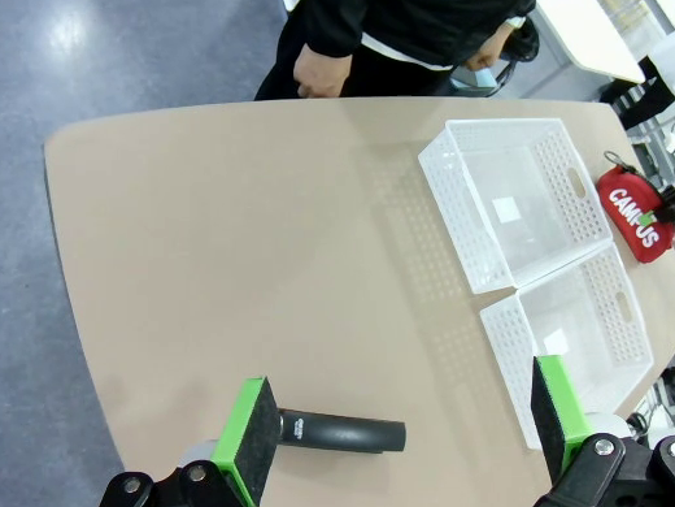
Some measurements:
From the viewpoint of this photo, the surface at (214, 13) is 162 centimeters away.
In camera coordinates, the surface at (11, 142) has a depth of 112 centimeters.
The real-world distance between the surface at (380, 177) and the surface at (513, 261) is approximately 23 centimeters.
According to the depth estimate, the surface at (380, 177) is 55 centimeters from the camera.
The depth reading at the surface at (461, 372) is 52 centimeters.
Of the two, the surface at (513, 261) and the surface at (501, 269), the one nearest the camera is the surface at (501, 269).
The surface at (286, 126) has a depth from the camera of 51 centimeters.
